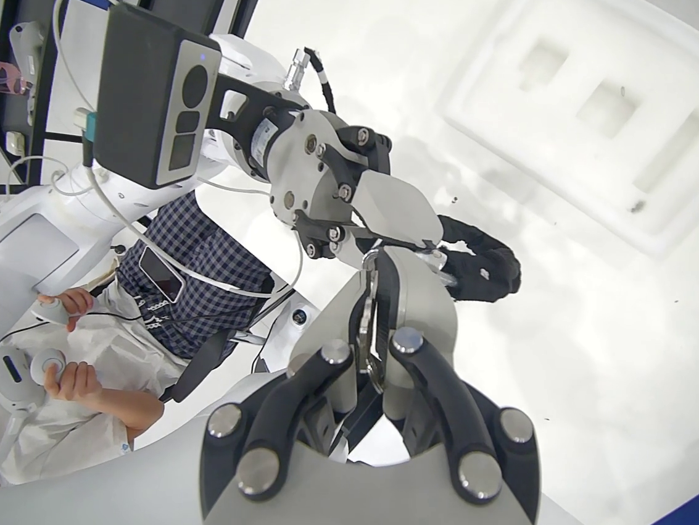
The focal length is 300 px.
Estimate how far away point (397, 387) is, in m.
0.085
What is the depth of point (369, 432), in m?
0.882
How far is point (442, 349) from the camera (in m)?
0.094
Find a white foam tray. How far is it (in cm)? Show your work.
Pixel: (611, 121)
Edge pixels: (554, 191), (670, 16)
Apparent size = sqrt((670 - 554)^2 + (191 - 16)^2) = 210 px
True size ≈ 21.8 cm
Depth = focal length * true size / apparent size = 300 * 21.8 / 210 = 31.1 cm
